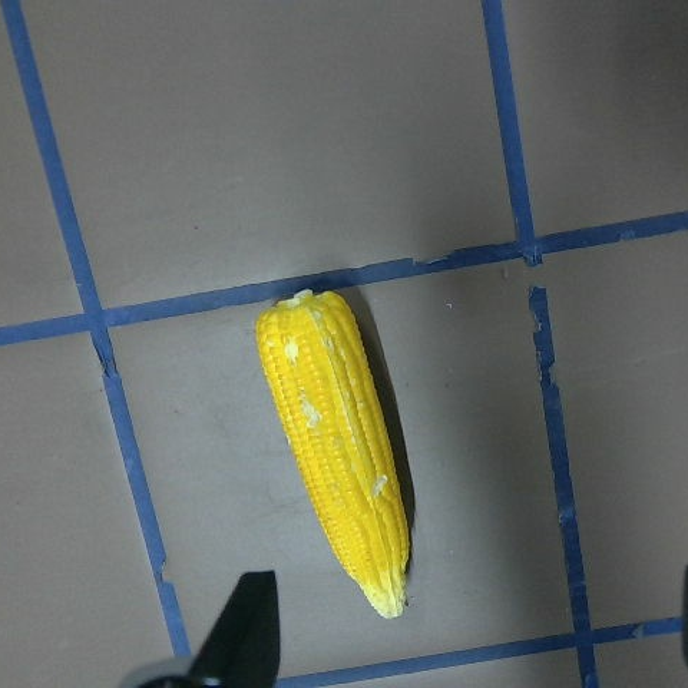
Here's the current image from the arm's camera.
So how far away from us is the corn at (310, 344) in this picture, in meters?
~0.319 m
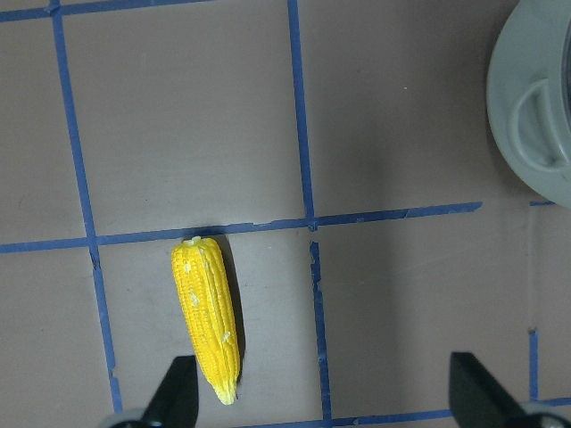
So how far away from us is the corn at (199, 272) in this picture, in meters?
~0.409 m
